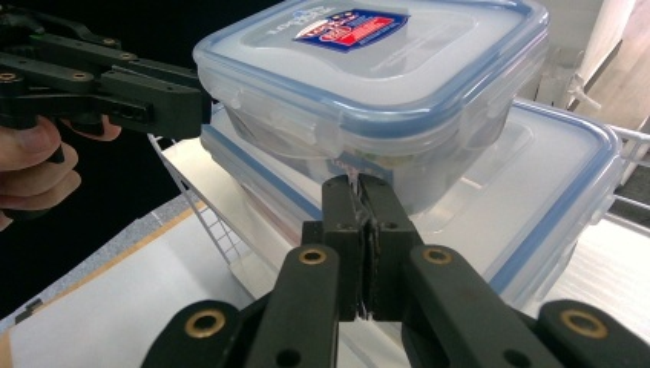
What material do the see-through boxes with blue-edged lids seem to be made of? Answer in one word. Plastic
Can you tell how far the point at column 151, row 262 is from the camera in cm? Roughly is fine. Approximately 49cm.
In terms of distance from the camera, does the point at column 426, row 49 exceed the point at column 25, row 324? Nope.
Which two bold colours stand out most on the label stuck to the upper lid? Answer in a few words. Red and blue
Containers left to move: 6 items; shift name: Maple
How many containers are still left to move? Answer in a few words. 6 items
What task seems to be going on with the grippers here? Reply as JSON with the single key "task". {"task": "handling stacked lidded containers"}
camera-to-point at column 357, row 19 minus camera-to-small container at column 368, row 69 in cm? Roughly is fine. Approximately 6cm.
